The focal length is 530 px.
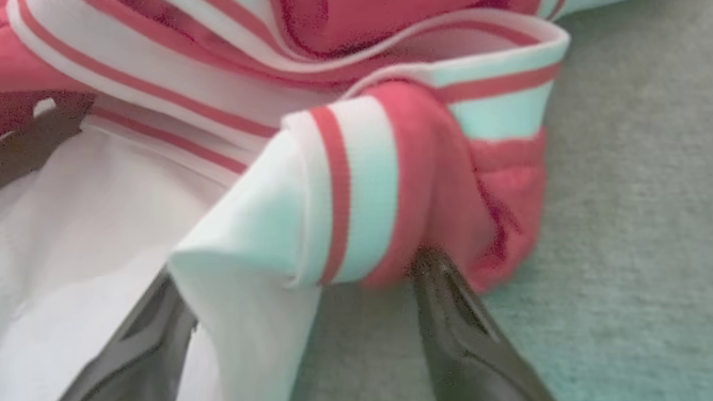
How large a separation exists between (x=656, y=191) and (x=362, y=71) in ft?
0.228

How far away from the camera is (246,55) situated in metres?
0.123

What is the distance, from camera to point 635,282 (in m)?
0.106

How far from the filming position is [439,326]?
0.287 feet

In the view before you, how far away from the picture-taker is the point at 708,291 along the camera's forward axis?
0.103 m

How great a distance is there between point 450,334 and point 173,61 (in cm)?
8.8

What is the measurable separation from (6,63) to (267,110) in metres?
0.071

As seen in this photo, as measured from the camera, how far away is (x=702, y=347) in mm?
96

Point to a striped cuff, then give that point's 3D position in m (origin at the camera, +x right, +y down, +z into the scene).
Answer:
(352, 193), at (-0.001, -0.001, 0.092)

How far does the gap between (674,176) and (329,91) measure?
79mm

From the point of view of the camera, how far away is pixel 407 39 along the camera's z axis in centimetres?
12.9

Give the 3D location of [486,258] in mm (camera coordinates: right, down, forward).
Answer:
(26, 12, 111)

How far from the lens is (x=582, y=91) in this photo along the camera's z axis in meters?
0.148

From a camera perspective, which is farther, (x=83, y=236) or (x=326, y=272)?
(x=83, y=236)

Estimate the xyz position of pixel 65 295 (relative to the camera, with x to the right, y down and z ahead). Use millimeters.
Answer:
(-72, 24, 123)

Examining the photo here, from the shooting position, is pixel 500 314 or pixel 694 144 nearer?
pixel 500 314

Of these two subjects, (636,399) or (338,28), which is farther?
(338,28)

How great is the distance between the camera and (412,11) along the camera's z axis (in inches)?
5.01
